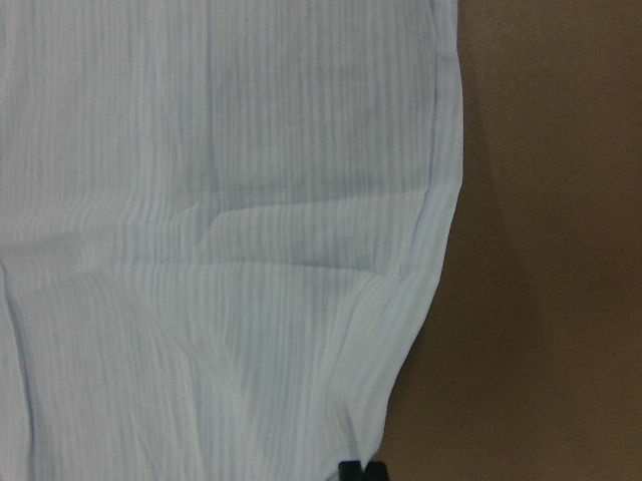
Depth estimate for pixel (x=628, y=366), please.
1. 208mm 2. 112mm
1.
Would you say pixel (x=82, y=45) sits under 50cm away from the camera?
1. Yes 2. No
1.
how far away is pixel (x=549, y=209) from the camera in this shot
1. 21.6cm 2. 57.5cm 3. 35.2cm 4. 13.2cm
1.
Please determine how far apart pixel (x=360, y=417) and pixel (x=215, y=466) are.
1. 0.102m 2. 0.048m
1.
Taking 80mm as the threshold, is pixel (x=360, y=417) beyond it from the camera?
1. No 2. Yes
2.
